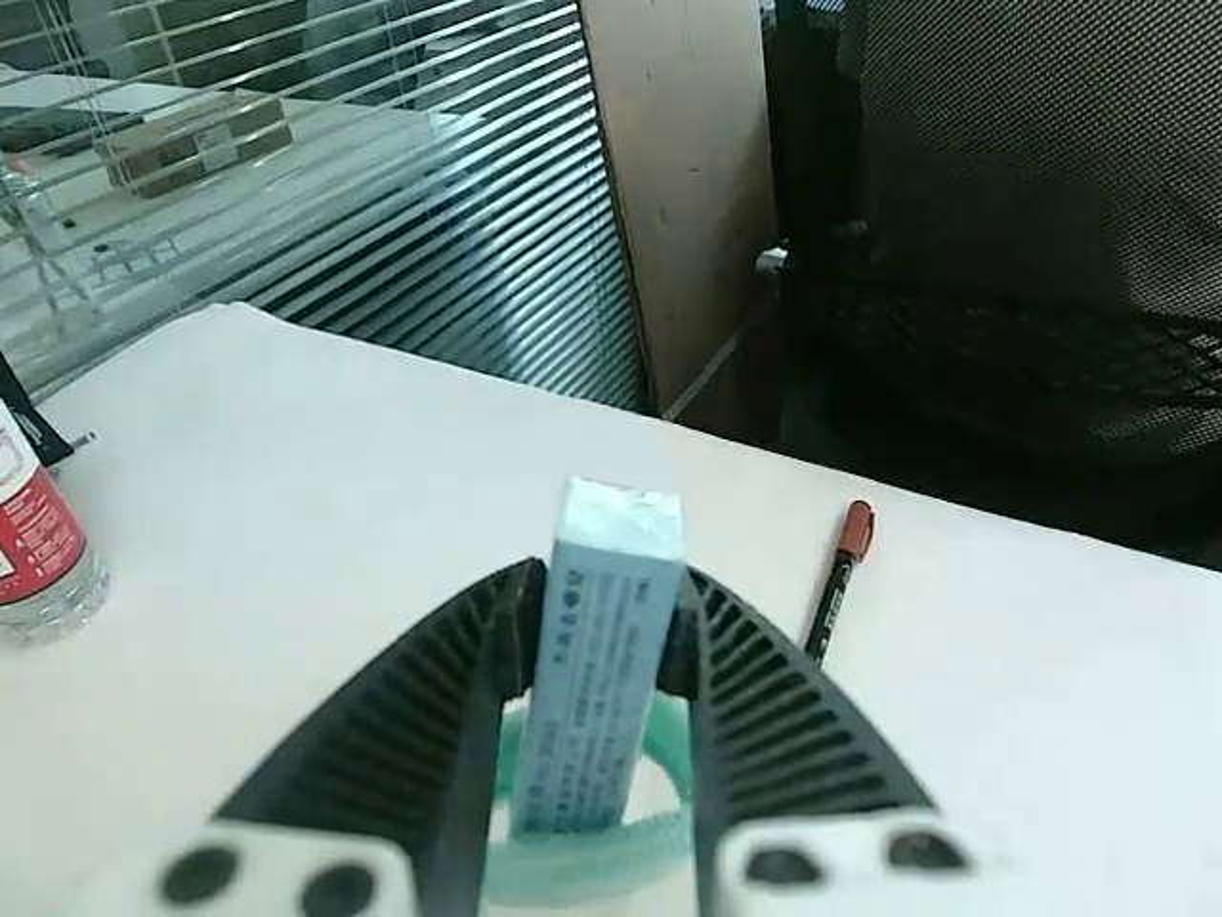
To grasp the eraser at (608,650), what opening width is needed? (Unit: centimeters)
Roughly 1.7 cm
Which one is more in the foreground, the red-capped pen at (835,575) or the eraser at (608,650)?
The eraser
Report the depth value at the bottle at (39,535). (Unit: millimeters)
Roughly 414 mm
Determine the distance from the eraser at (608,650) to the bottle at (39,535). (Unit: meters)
Roughly 0.402 m
